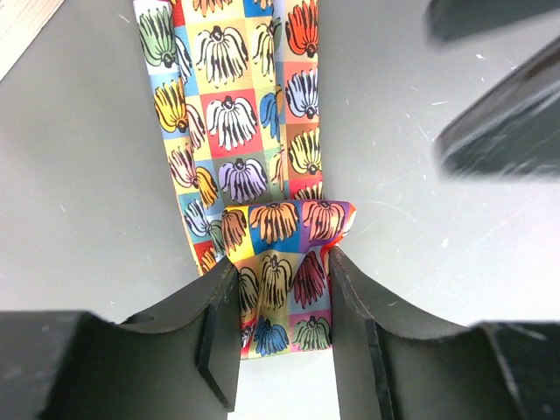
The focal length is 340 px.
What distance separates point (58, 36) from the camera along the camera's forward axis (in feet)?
0.40

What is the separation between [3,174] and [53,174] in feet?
0.06

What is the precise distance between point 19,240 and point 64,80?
7.1 centimetres

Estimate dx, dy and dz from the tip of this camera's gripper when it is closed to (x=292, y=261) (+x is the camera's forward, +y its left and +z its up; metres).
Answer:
(-0.028, -0.002, 0.001)

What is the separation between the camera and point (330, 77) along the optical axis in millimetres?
132

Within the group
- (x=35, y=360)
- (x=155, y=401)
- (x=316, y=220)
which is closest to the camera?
(x=35, y=360)

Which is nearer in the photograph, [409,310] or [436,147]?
[409,310]

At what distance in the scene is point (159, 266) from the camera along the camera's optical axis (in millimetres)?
154

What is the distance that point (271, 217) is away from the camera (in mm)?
117

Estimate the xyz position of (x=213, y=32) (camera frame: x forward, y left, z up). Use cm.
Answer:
(11.1, 2.3, 5.8)

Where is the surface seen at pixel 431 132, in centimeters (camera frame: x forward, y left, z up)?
(14.2, -6.2, 3.3)

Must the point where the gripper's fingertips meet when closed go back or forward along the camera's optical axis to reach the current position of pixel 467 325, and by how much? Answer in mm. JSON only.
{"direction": "forward", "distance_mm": 27}

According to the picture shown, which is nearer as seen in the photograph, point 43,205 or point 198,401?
point 198,401

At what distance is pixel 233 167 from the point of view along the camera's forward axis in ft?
0.42

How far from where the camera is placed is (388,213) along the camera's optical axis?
0.502 ft

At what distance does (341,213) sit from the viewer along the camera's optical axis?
4.77 inches

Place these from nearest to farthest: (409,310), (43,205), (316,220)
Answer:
(409,310), (316,220), (43,205)

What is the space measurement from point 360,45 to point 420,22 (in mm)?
24

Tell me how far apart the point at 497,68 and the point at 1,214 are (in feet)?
0.69

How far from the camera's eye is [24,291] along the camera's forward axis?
0.15 m

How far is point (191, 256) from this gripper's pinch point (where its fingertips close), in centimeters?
4.3

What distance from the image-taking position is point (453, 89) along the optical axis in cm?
13.7

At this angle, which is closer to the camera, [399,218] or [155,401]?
[155,401]

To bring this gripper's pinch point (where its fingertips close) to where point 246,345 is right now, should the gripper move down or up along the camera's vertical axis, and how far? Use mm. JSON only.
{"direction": "down", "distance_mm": 31}

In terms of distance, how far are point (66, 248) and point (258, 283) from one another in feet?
0.29

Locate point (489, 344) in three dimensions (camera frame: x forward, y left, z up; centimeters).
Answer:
(3.2, -1.9, -1.3)

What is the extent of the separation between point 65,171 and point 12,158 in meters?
0.02
